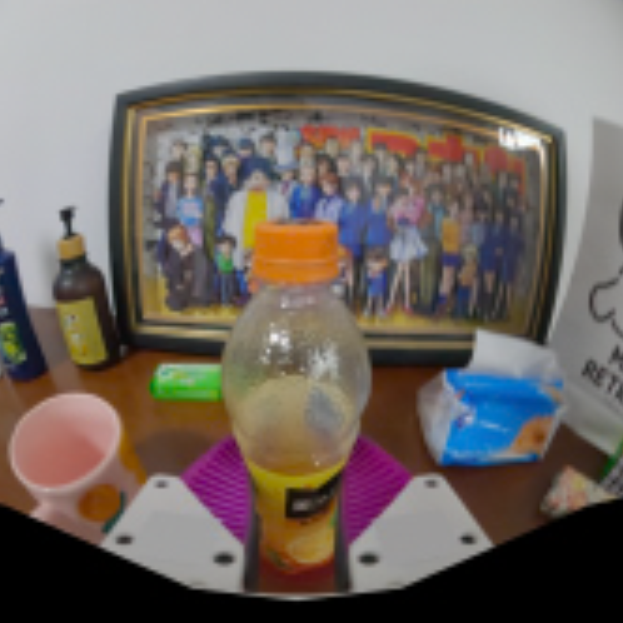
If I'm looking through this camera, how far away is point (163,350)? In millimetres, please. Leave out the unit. 415
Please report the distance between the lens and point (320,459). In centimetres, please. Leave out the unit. 10
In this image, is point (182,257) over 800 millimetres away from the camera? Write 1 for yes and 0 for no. 0
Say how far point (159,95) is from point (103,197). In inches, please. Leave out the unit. 8
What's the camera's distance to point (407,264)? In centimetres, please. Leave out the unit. 38
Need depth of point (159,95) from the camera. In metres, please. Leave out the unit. 0.30
